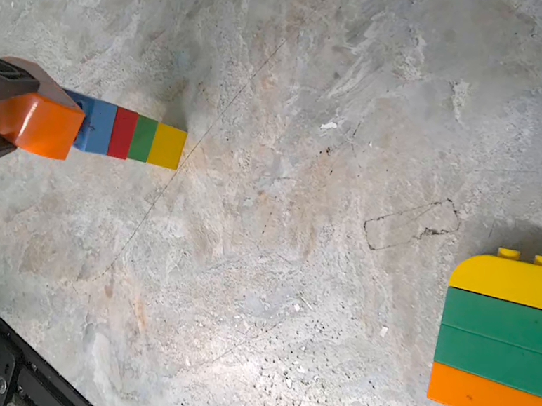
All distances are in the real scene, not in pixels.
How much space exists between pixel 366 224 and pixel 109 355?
25.0cm

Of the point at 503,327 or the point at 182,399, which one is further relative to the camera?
the point at 182,399

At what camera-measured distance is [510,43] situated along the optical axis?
0.300 meters

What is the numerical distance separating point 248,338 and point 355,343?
0.258 feet

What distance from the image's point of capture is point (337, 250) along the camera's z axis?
0.330 m

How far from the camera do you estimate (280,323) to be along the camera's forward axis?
1.123 feet

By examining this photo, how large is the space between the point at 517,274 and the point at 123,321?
0.298 metres

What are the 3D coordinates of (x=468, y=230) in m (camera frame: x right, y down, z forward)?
(0.113, 0.015, 0.299)

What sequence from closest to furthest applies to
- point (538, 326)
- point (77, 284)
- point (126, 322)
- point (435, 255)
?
point (538, 326) → point (435, 255) → point (126, 322) → point (77, 284)

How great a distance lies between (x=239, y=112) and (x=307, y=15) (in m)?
0.082

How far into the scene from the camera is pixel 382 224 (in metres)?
0.320

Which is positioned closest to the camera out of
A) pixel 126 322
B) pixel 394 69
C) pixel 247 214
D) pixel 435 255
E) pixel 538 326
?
pixel 538 326

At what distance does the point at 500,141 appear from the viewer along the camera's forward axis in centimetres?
29.7

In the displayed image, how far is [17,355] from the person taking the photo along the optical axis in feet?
1.477

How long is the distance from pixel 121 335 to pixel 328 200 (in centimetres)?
21.5

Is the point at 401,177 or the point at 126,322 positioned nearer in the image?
the point at 401,177

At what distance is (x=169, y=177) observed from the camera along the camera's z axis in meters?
0.397

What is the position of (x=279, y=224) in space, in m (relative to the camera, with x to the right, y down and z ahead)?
(0.004, 0.014, 0.350)

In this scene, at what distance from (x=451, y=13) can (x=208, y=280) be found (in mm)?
236

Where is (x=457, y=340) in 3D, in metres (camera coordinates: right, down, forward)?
(0.095, 0.068, 0.266)

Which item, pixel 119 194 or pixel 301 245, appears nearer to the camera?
pixel 301 245

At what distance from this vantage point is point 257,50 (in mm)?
372

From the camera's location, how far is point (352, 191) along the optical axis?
0.330 meters
